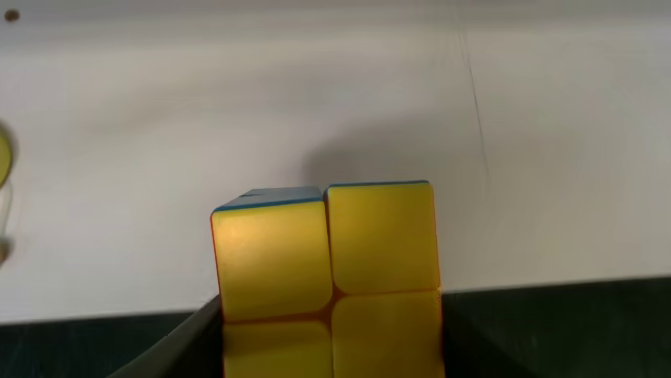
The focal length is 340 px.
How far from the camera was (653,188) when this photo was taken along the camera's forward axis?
0.583 ft

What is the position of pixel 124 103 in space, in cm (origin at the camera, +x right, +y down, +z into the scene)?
(-11.0, -4.7, 18.0)

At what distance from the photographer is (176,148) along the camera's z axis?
0.174 meters

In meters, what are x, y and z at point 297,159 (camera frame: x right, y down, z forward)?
(-0.019, -0.017, 0.175)

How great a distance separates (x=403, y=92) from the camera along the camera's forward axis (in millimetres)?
187

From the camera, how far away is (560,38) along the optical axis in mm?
199

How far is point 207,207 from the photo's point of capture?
0.547 ft

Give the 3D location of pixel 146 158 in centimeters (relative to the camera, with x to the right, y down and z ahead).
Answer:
(-9.5, -1.7, 17.3)

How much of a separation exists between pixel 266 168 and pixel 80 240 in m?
0.094

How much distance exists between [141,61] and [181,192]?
79mm

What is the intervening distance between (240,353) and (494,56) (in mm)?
200

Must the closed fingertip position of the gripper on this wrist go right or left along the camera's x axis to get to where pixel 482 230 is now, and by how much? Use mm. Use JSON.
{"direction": "right", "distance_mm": 73}

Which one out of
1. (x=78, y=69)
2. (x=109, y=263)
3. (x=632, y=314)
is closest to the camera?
(x=109, y=263)

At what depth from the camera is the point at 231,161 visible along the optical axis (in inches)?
6.82

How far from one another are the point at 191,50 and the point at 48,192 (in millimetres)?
101

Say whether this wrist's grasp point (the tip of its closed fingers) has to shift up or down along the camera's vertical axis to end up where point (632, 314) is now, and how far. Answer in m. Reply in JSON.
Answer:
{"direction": "down", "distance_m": 0.131}

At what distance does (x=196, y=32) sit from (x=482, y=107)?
0.537 feet

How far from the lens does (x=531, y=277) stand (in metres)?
0.163

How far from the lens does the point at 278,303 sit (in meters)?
0.074

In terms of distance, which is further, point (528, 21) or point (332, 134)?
point (528, 21)

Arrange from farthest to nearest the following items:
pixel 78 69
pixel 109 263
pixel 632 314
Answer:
1. pixel 632 314
2. pixel 78 69
3. pixel 109 263

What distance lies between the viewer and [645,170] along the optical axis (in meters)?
0.180

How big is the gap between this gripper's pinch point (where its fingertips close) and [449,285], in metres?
0.084

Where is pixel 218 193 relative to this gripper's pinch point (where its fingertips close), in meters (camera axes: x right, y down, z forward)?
(-0.057, -0.030, 0.069)

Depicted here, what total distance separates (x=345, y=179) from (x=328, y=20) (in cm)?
9.4

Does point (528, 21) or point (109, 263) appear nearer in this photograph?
point (109, 263)
